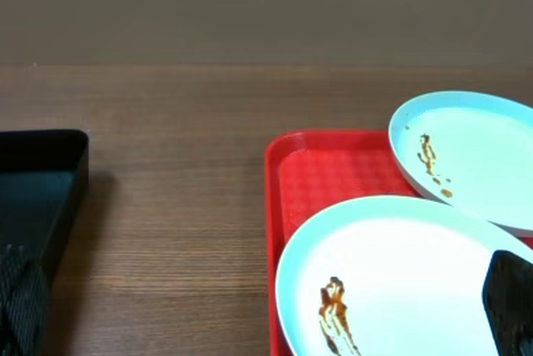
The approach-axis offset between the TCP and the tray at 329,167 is 11.0 inches.
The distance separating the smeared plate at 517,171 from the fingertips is 15.2 inches.
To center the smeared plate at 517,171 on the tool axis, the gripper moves 9.1 inches to the right and 5.8 inches down.
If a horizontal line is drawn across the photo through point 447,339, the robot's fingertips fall above it.
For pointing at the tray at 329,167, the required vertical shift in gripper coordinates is down.
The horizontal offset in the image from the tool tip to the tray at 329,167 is 2.3 inches to the right.
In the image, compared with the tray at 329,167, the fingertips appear lower.
